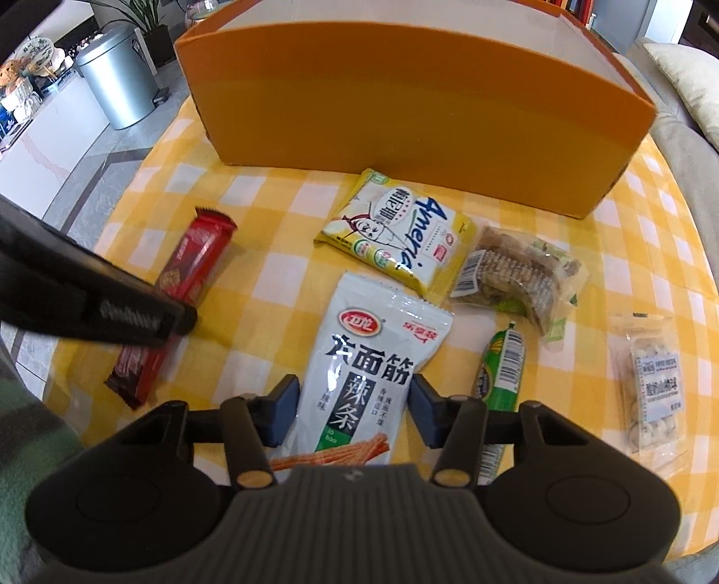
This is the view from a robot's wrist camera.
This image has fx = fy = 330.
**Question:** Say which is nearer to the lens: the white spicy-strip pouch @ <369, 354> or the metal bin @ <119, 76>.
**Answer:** The white spicy-strip pouch

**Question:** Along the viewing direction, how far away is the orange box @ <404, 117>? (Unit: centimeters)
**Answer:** 16.9 centimeters

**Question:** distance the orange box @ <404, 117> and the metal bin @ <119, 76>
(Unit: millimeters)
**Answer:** 1230 millimeters

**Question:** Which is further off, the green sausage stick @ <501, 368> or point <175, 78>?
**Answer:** Point <175, 78>

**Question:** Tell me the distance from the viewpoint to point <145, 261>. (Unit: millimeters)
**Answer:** 197 millimeters

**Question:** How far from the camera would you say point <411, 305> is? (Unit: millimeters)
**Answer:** 146 millimeters

